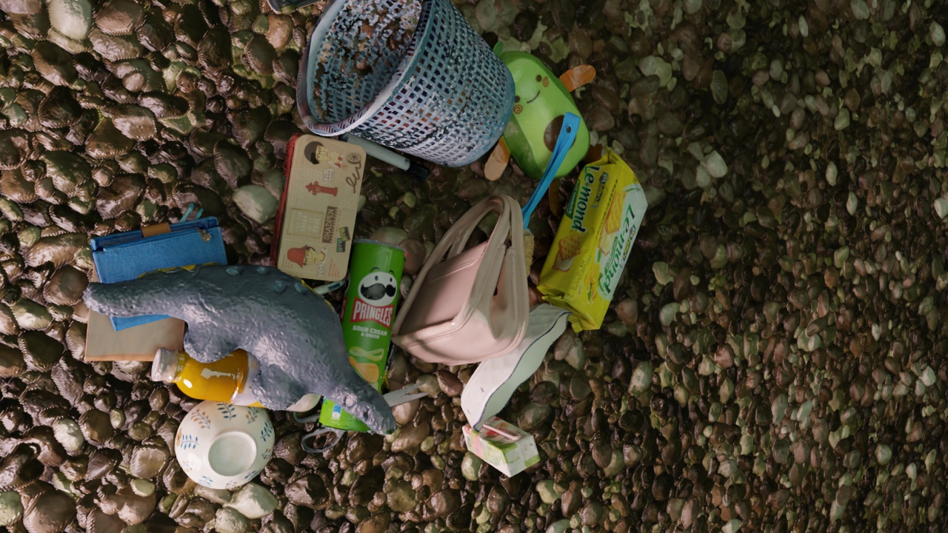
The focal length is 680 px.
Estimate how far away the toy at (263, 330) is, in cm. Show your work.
Edges: (129, 280), (394, 430)
Real size ~ 33.8 cm
Size in the image = sqrt((394 - 129)**2 + (430 - 280)**2) = 305 px
Distance from the camera = focal length * real size / size in the image = 680 * 33.8 / 305 = 75.4 cm
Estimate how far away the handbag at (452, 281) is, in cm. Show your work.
Edges: (512, 197), (426, 362)
Real size ~ 23.7 cm
Size in the image = sqrt((512 - 426)**2 + (362 - 197)**2) = 186 px
Distance from the camera = focal length * real size / size in the image = 680 * 23.7 / 186 = 86.6 cm
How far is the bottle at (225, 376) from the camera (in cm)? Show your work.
Edges: (150, 370), (320, 397)
Real size ~ 20.1 cm
Size in the image = sqrt((320 - 150)**2 + (397 - 370)**2) = 172 px
Distance from the camera = focal length * real size / size in the image = 680 * 20.1 / 172 = 79.5 cm
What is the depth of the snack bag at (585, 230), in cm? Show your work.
Edges: (629, 166), (569, 320)
Real size ~ 24.1 cm
Size in the image = sqrt((629 - 569)**2 + (320 - 166)**2) = 165 px
Distance from the camera = focal length * real size / size in the image = 680 * 24.1 / 165 = 99.3 cm
